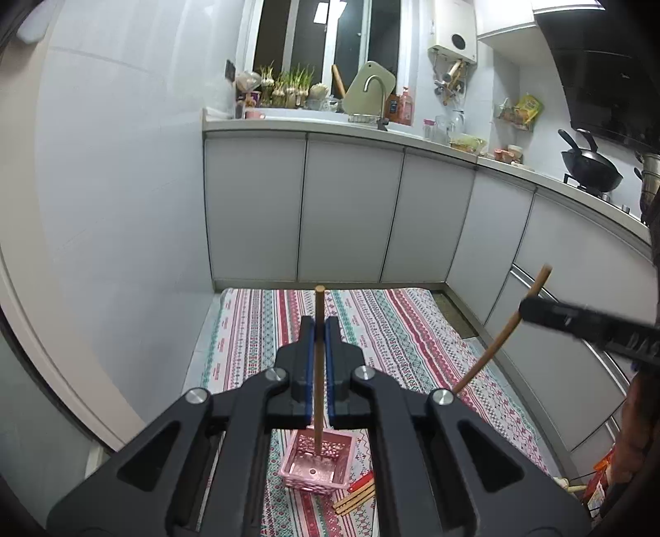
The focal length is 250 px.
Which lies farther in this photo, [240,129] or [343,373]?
[240,129]

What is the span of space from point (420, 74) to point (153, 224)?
5.701 ft

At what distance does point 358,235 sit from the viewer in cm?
106.3

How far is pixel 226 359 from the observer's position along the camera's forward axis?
44.0cm

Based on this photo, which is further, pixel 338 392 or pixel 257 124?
pixel 257 124

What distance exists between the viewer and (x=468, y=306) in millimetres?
1070

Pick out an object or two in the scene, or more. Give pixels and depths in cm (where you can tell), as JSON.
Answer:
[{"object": "wooden chopstick", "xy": [319, 372]}, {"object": "pink basket", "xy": [318, 463], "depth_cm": 27.2}, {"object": "striped cloth", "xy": [392, 331], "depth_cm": 55.8}]

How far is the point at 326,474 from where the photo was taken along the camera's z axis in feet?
0.831

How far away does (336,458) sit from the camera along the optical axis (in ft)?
0.881

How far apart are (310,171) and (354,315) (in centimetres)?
57.4

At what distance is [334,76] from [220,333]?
158.5 centimetres

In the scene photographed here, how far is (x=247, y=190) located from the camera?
902mm

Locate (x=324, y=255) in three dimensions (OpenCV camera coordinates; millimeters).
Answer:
(16, -34, 1080)

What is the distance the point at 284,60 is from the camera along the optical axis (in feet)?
3.932

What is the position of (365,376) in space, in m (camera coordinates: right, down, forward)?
(0.015, 0.038, 0.079)

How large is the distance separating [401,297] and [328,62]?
1503 mm

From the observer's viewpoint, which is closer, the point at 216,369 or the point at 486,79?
the point at 216,369

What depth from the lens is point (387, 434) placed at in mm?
54
